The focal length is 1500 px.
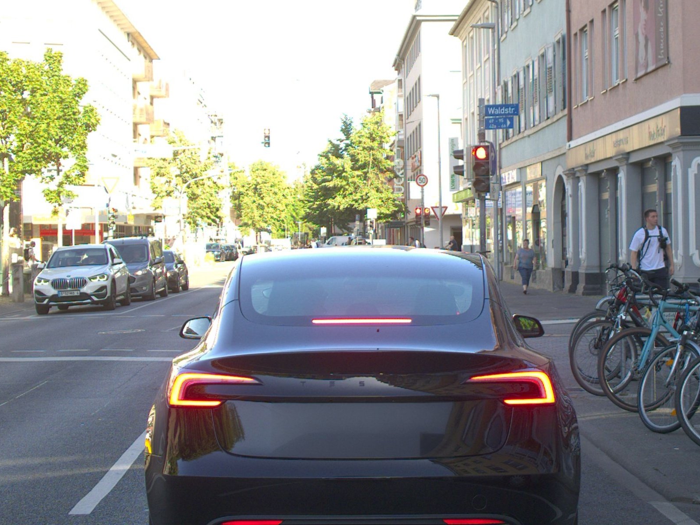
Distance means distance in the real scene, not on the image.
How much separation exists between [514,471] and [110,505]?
3.54 metres

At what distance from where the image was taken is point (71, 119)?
45054 millimetres

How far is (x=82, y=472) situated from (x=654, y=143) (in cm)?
2243

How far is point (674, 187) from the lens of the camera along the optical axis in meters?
30.0

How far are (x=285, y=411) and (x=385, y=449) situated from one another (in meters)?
0.40

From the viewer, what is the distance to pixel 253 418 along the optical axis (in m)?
5.72

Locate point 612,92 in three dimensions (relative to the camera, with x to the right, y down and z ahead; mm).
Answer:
(6224, -3991, 35522)

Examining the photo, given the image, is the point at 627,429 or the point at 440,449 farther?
the point at 627,429

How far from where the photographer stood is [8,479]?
949cm

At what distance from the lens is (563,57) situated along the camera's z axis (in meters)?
42.3

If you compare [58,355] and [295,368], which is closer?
[295,368]

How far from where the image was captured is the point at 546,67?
4621 cm

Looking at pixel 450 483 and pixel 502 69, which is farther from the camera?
pixel 502 69

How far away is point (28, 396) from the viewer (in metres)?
14.8

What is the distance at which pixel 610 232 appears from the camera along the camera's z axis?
3724 centimetres

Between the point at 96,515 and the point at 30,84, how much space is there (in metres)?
38.1

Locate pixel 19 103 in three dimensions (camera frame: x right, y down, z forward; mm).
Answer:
(-9577, -4581, 43492)

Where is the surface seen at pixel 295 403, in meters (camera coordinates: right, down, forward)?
(-0.21, 0.54, 5.76)

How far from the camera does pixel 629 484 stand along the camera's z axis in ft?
30.5

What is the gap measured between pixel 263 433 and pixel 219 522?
0.37 metres

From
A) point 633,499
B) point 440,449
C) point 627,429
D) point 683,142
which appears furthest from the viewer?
point 683,142

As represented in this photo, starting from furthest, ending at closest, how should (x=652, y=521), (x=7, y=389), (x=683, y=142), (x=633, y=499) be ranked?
(x=683, y=142)
(x=7, y=389)
(x=633, y=499)
(x=652, y=521)

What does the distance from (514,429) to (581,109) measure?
115ft
